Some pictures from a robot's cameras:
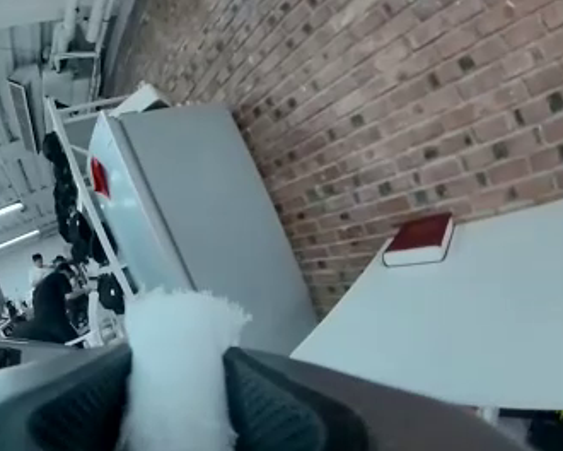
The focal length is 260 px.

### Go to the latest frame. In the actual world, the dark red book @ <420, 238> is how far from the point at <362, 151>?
Around 0.339 m

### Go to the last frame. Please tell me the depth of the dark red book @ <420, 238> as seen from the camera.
Around 0.724 m

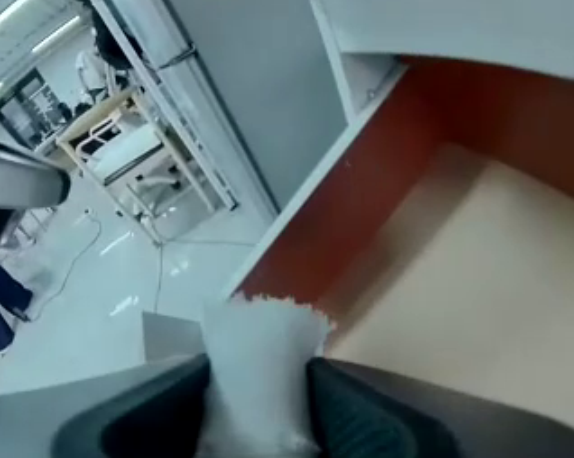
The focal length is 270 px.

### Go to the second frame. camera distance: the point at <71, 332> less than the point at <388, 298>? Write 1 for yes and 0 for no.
0

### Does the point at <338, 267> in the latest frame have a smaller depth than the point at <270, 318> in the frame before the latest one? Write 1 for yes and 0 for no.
1

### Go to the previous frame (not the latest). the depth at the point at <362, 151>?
Around 0.889 m

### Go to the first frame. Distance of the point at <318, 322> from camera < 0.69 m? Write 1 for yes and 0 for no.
0

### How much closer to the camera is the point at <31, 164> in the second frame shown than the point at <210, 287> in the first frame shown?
0.699 m

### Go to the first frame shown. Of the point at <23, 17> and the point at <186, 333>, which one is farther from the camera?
The point at <23, 17>

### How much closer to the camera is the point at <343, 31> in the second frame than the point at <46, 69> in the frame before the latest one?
1.077 m

